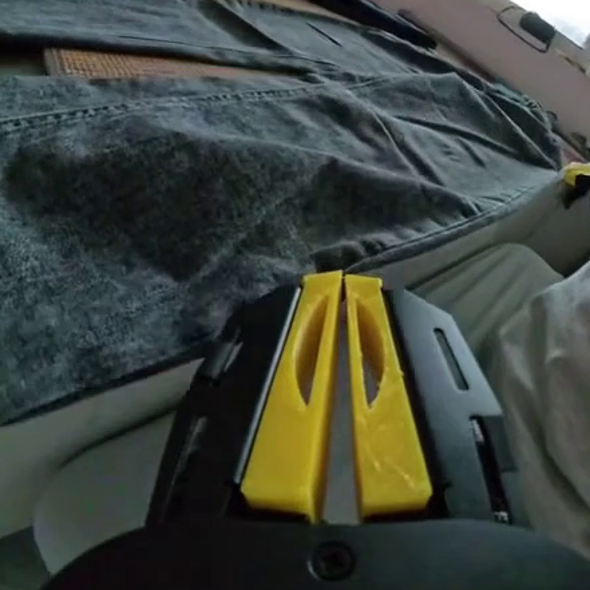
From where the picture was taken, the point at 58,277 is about 16.4 cm away.
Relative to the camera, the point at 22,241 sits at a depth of 15.9 cm.
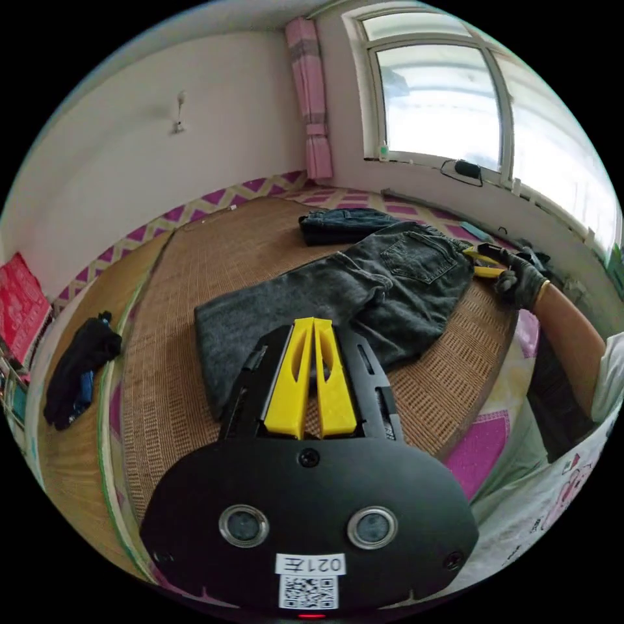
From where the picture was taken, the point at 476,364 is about 23.0 cm away.
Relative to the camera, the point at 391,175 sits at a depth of 107.1 cm.
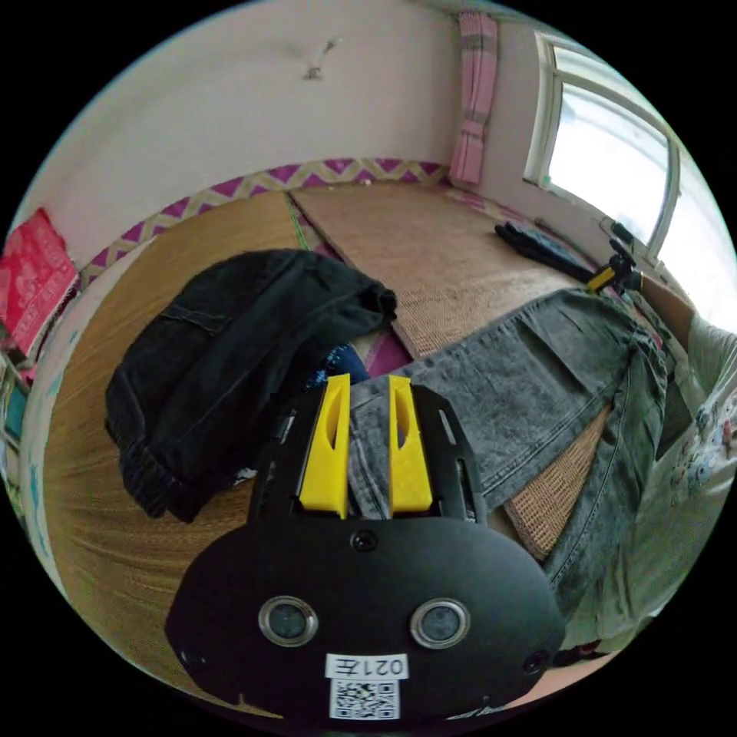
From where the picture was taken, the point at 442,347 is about 31.3 cm away.
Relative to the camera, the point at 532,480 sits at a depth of 20.7 cm.
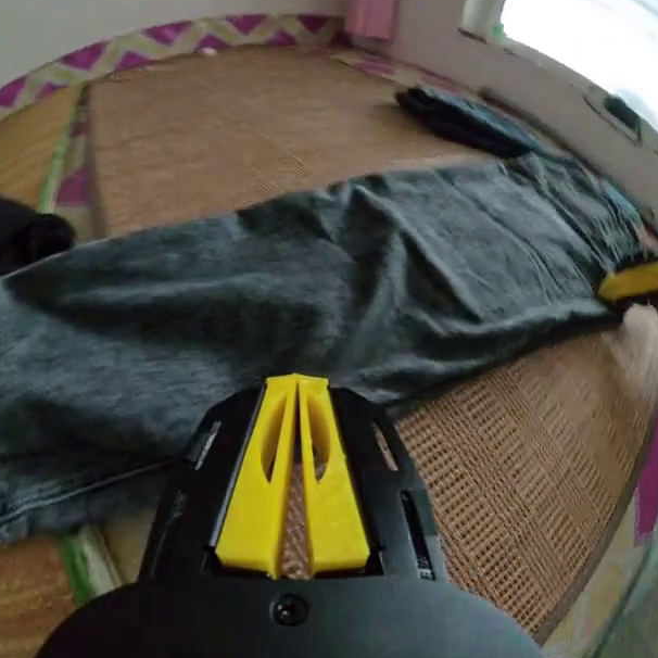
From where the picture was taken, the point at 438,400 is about 23.0 cm away.
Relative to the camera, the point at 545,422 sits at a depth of 23.5 cm.
